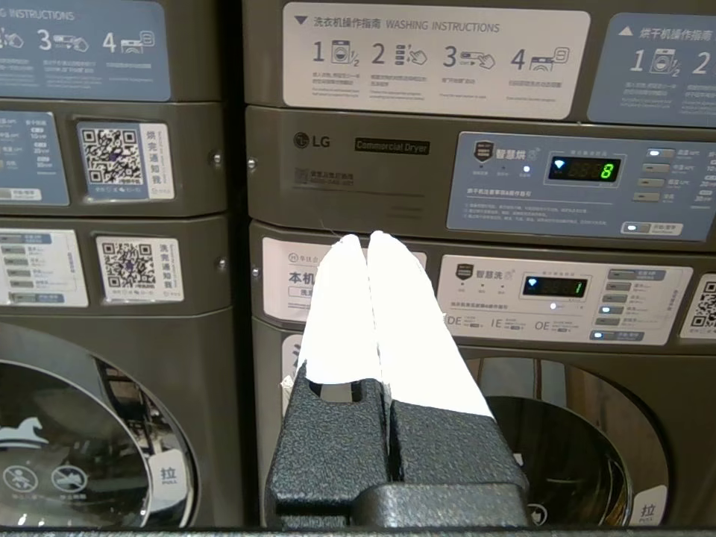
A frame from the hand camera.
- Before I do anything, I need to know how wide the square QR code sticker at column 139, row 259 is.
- 9.7cm
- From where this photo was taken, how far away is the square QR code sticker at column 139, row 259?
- 59.8cm
